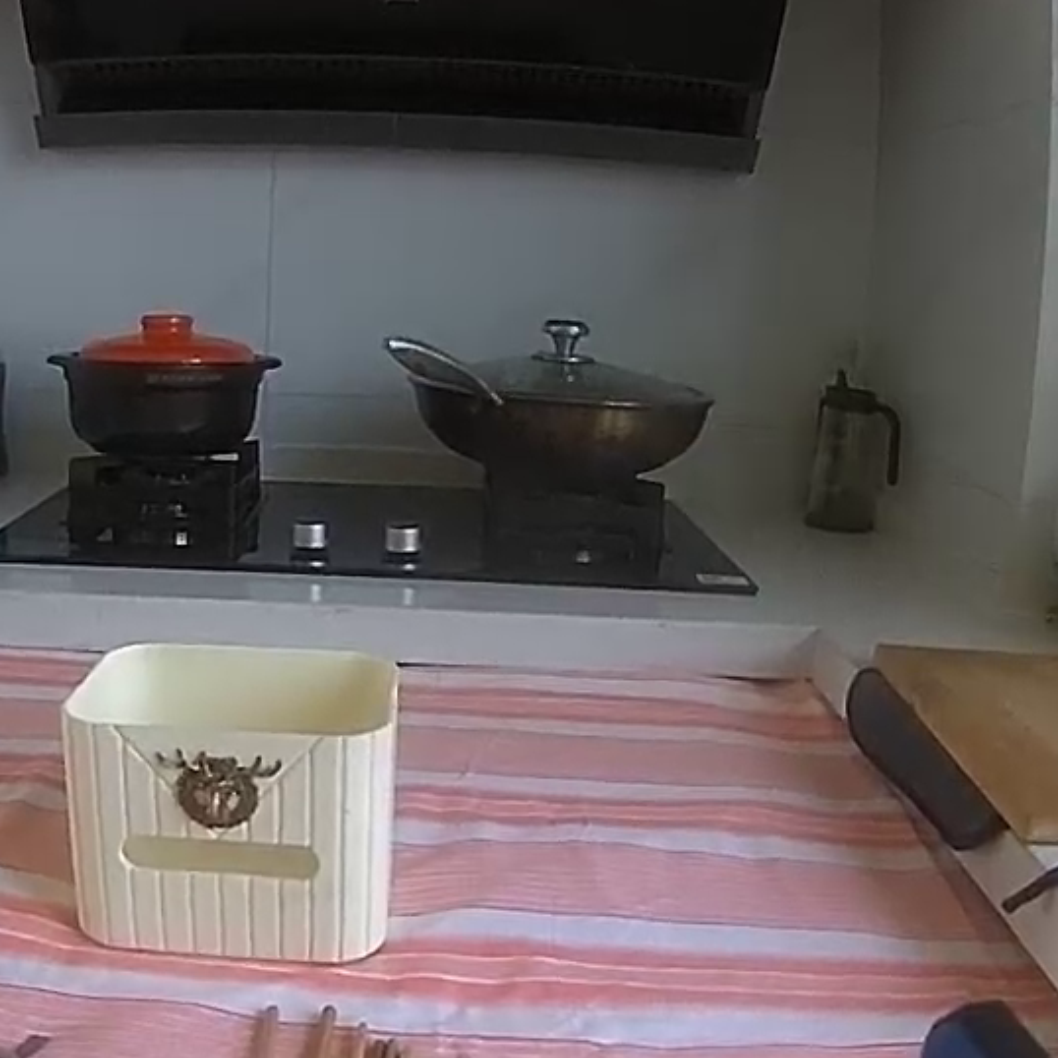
Question: To centre the cream utensil holder seen at (221,775) by trimming the frame, which side should I trim, right or left?
Answer: Right

Question: If the gripper is at the image centre, which way, left or right, must it move in the image to get away from the red-lidded pot seen at (166,392)?
Answer: Right

